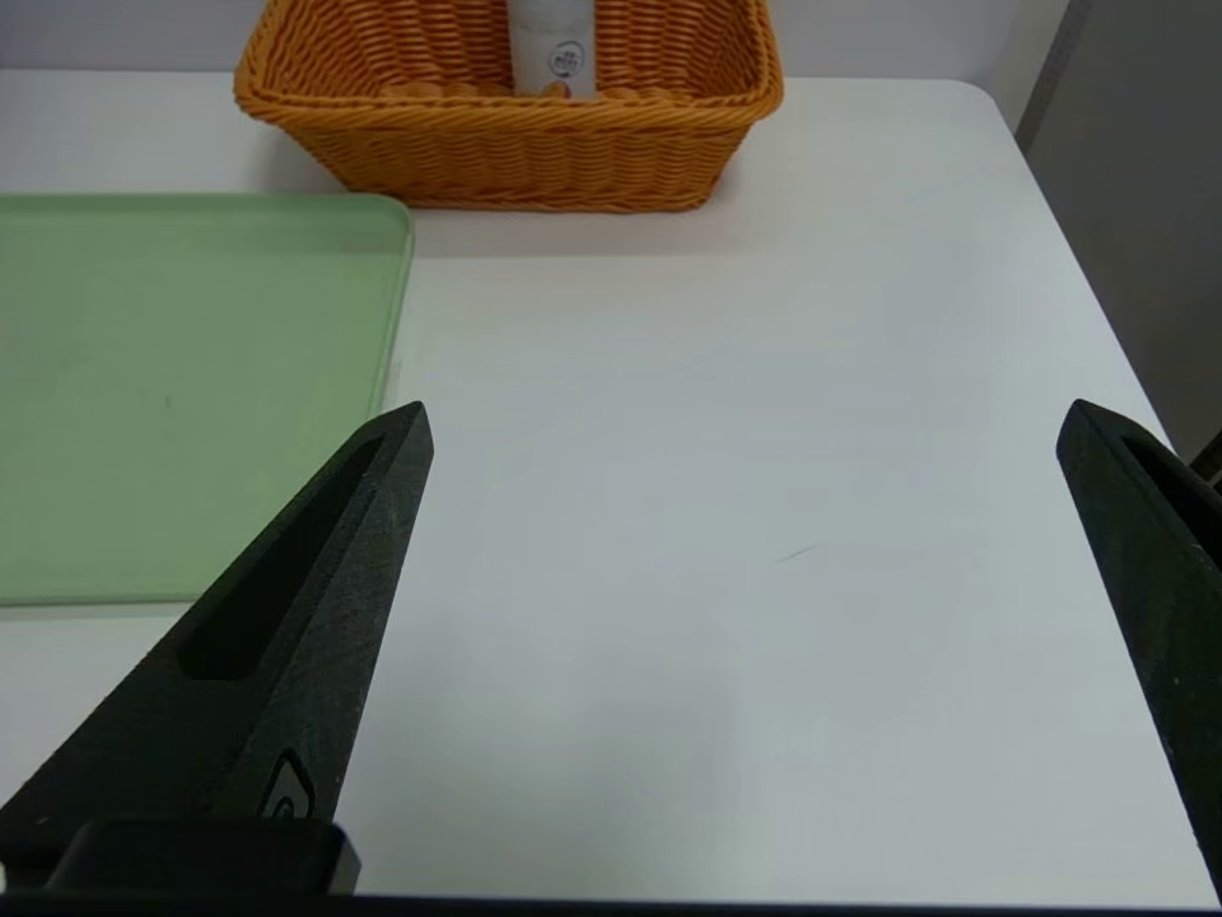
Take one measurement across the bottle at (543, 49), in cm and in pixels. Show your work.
True span ≈ 4.8 cm
Edges: (512, 50), (595, 48)
Span in the image = √((595 - 512)² + (50 - 48)²) = 83 px
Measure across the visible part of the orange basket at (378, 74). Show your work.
True span ≈ 27.5 cm
Edges: (241, 106), (777, 106)
Span in the image = 777 - 241 = 536 px
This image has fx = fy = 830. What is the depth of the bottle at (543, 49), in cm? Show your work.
Distance from the camera = focal length · true span / span in the image = 830 · 4.8 / 83 = 48.0 cm
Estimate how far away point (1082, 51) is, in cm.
76.4
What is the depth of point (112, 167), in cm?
51.8
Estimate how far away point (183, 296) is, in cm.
45.0
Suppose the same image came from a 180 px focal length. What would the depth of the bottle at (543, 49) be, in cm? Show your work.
Distance from the camera = focal length · true span / span in the image = 180 · 4.8 / 83 = 10.4 cm
